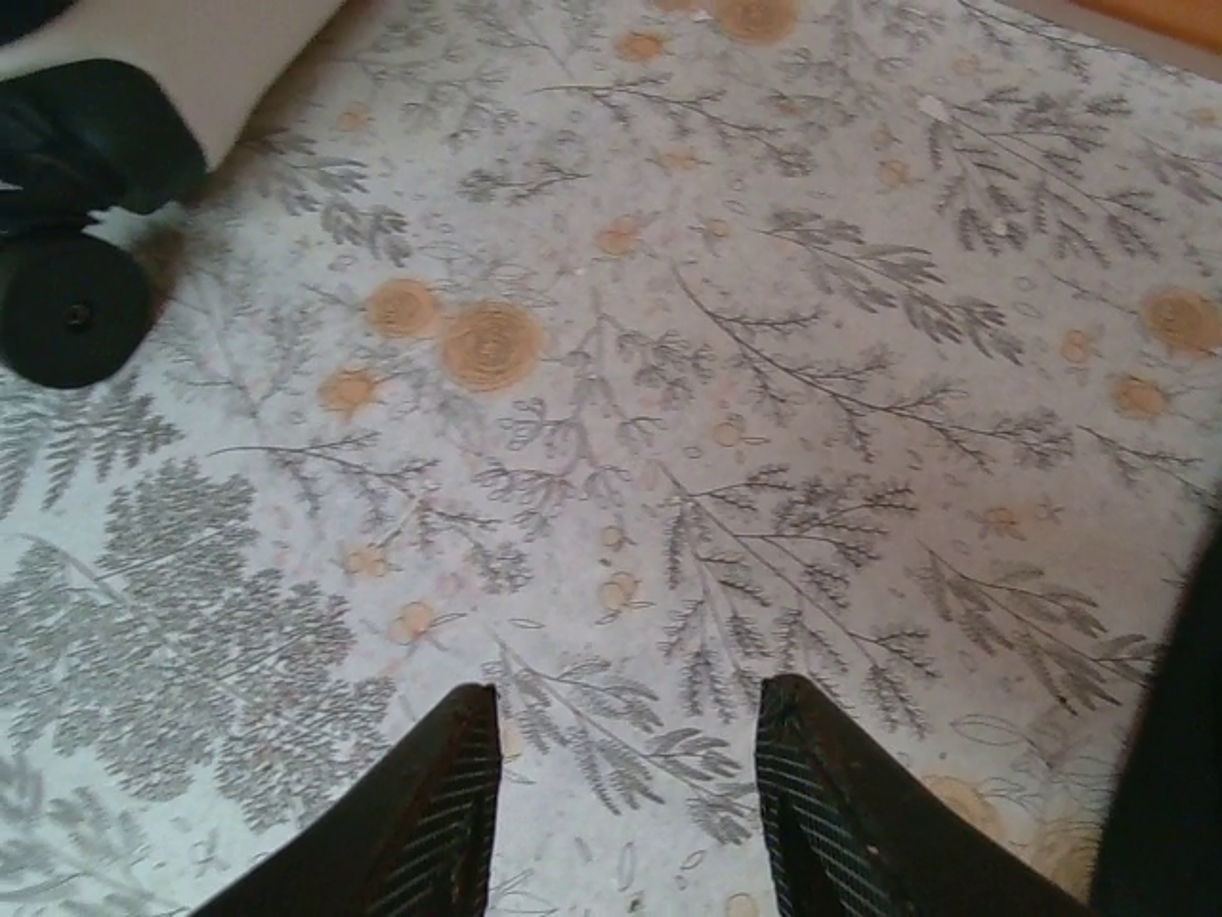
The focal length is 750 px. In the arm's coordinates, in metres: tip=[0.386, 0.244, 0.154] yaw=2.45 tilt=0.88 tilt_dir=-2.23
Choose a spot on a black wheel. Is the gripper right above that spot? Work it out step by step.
Black wheel: at (67, 306)
Spot straight below the gripper: (650, 755)
Gap right in the picture ~ -0.199 m
Gap up in the picture ~ 0.148 m
Picture right, in the arm's axes = (cos(yaw), sin(yaw)) = (cos(2.45), sin(2.45)) = (-0.770, 0.638)
Picture up, in the arm's axes = (-sin(yaw), cos(yaw)) = (-0.638, -0.770)
Move = gap right * picture right + gap up * picture up = -0.199 * (-0.770, 0.638) + 0.148 * (-0.638, -0.770) = (0.059, -0.241) m
Goal = tip + move = (0.386, 0.244) + (0.059, -0.241) = (0.445, 0.003) m
Distance to move = sqrt(0.059**2 + (-0.241)**2) = 0.248 m
Lined up (within 0.02 m)? 0.248 >= 0.02, so no
